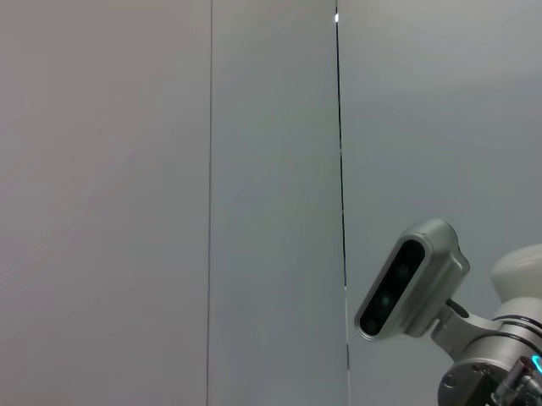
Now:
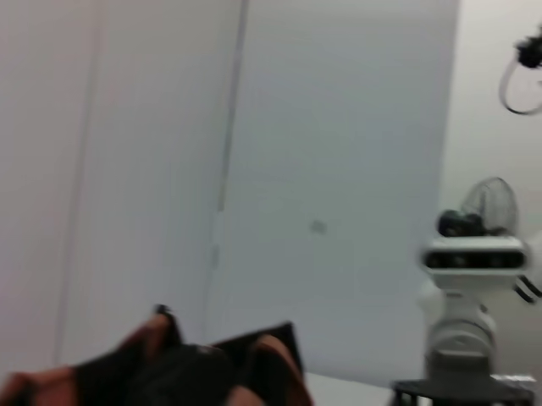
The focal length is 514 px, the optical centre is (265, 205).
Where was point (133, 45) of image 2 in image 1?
[236, 149]
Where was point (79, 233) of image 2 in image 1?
[200, 351]
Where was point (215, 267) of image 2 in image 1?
[337, 370]
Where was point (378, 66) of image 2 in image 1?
[491, 131]
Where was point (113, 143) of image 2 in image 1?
[225, 250]
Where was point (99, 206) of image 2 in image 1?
[217, 319]
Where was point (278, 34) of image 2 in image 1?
[373, 115]
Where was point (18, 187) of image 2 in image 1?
[140, 311]
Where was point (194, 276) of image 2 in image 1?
[317, 383]
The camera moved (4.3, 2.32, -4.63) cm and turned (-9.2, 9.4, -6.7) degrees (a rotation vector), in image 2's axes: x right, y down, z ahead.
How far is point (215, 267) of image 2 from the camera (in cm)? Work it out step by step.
Match in image 1: (337, 370)
Lens distortion: small
Without the rotation = (337, 370) rotated by (9.2, -9.4, 6.7) degrees = (237, 284)
Shift in x = 237 - 215 = 22 px
Pixels from centre = 237 - 265 = -28 px
Depth = (focal length · move right - pixels from centre · move ahead) / shift = (514 · 4.3 - (-28) · (-4.63)) / 22 = (2210.2 - 129.64) / 22 = 2080.56 / 22 = 94.6 cm
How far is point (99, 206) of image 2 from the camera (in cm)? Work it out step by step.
Match in image 1: (217, 319)
Lens distortion: small
Without the rotation = (217, 319) rotated by (9.2, -9.4, 6.7) degrees = (123, 226)
Shift in x = 123 - 99 = 24 px
Pixels from centre = 123 - 265 = -142 px
Depth = (focal length · move right - pixels from centre · move ahead) / shift = (514 · 4.3 - (-142) · (-4.63)) / 24 = (2210.2 - 657.46) / 24 = 1552.74 / 24 = 64.7 cm
